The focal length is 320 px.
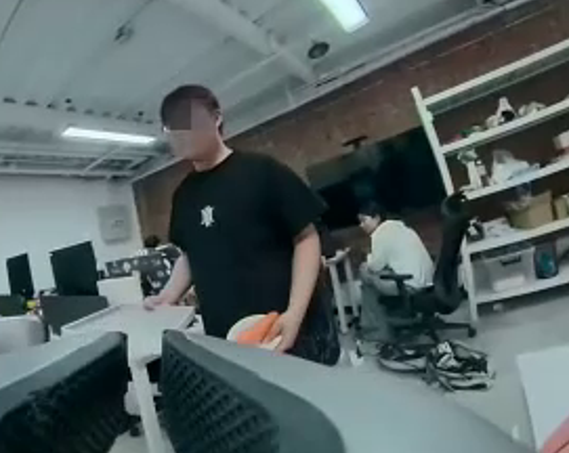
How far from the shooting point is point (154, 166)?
490.2 cm

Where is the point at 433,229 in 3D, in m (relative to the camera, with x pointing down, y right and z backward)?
(0.058, 1.578, -3.568)

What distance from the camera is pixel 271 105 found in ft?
13.619

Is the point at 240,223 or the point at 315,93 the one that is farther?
the point at 315,93

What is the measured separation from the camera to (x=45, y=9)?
142.8 centimetres

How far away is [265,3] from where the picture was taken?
240.0cm

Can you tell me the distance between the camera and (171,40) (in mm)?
2435

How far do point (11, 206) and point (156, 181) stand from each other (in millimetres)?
2469

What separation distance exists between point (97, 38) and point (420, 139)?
10.645 ft

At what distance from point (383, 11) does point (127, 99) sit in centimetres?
299.9

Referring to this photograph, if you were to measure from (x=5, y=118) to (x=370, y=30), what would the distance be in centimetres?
413.2

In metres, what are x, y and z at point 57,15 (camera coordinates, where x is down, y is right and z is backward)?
(-1.536, -1.499, -1.547)

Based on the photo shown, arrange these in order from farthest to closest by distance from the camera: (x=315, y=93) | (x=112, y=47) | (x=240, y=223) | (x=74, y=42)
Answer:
(x=315, y=93) → (x=112, y=47) → (x=74, y=42) → (x=240, y=223)

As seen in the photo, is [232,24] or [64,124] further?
[64,124]

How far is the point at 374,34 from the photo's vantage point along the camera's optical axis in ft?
11.466

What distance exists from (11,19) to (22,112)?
1363 mm

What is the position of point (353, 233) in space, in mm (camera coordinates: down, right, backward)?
(90, 812, -4015)

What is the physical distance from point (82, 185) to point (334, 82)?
4.055 m

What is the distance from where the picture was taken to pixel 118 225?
4.811 metres

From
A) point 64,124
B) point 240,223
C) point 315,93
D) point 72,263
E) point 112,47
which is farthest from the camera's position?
point 315,93

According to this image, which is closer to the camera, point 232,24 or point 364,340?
point 232,24

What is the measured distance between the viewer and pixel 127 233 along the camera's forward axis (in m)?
4.918

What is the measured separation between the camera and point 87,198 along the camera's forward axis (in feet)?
14.496
